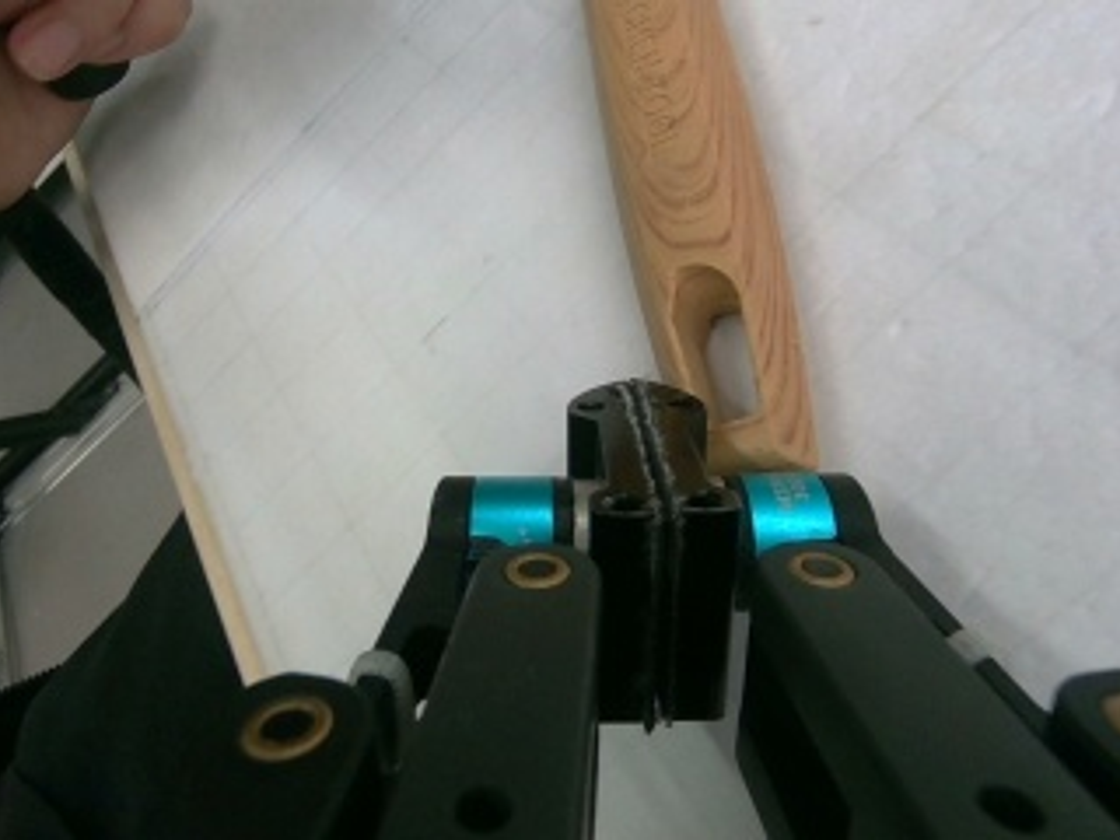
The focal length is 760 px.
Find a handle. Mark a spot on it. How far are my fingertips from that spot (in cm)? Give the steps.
Where the fingertips would meet: pixel (612, 463), depth ≈ 11.2 cm
Handle: pixel (698, 194), depth ≈ 11.6 cm
Forward = object depth − fingertip depth = 11.6 − 11.2 = 0.4 cm
Right of the fingertips ≈ 1.3 cm
Down from the fingertips ≈ -4.1 cm
Distance = √(forward² + right² + down²) = √(0.4² + 1.3² + (-4.1)²) = 4.3 cm
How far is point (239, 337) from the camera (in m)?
0.173
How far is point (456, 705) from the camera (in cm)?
5.2
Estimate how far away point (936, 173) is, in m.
0.109
